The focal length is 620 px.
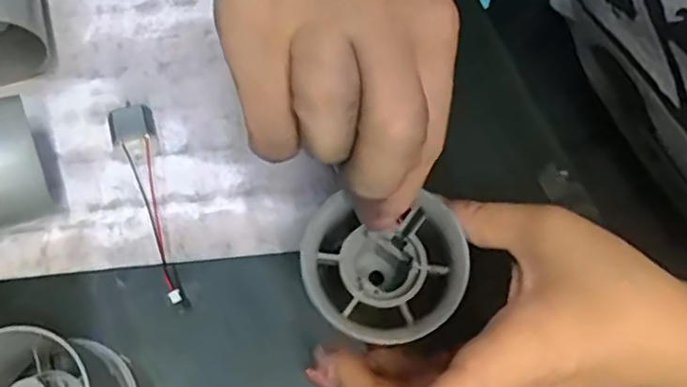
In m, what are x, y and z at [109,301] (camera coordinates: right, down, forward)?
(-0.097, 0.045, 0.252)

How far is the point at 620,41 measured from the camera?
11.14 inches

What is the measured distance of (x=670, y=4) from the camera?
10.05 inches

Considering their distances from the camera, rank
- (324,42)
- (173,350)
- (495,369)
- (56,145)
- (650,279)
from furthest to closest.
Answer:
1. (56,145)
2. (173,350)
3. (650,279)
4. (495,369)
5. (324,42)

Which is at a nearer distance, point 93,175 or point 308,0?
point 308,0

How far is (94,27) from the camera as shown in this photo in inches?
11.86

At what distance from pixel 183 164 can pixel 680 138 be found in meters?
0.22

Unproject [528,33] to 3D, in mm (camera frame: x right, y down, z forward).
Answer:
(122, -107, 414)

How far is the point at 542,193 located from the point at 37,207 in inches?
8.46

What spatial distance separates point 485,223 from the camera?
0.734 ft

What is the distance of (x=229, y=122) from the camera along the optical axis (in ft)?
0.94

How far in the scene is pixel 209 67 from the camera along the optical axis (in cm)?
29.3

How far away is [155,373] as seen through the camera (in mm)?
244

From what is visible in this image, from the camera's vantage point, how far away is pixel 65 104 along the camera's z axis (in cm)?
28.3

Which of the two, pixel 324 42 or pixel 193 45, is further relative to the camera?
pixel 193 45

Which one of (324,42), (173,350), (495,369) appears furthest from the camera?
(173,350)

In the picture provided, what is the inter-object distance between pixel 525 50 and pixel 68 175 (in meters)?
0.29

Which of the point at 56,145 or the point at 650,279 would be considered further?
the point at 56,145

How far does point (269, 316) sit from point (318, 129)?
13.1 cm

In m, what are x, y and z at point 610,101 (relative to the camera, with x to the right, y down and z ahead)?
(0.146, -0.051, 0.344)

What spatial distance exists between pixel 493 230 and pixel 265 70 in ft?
0.35

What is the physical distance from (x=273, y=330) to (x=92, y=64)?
15.5 centimetres

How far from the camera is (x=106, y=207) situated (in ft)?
0.87
